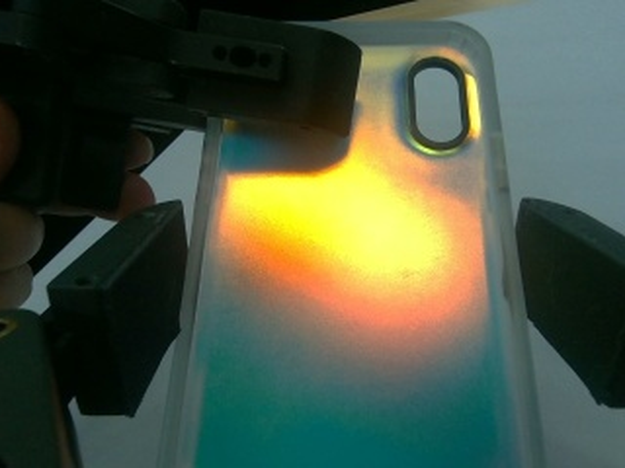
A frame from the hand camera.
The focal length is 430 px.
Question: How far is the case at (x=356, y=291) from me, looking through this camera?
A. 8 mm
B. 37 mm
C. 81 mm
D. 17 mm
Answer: C

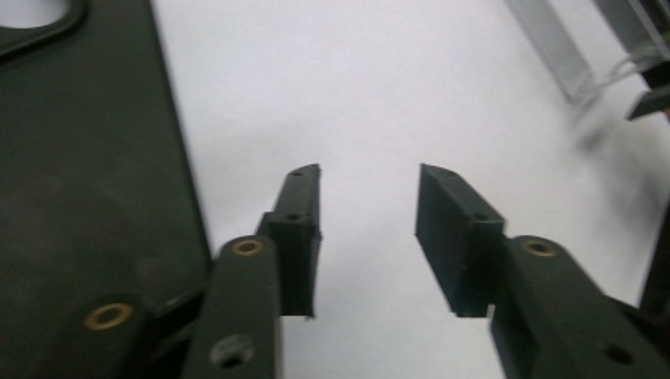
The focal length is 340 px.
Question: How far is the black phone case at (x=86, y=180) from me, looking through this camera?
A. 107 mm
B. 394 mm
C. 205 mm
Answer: A

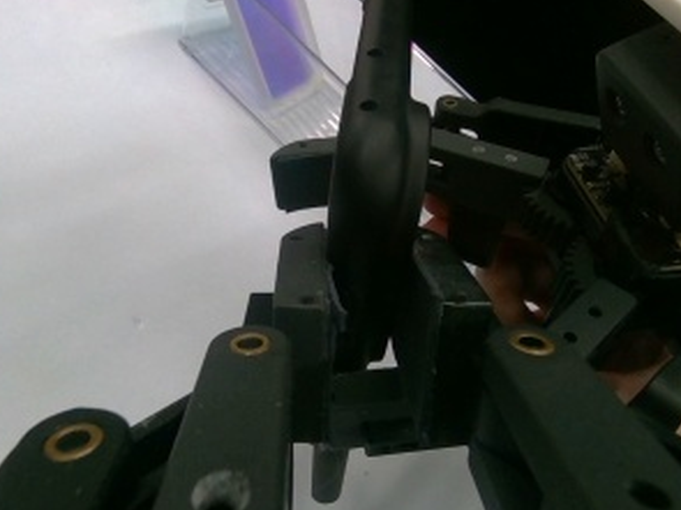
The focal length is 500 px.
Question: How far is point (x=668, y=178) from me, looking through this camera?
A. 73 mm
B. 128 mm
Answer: B

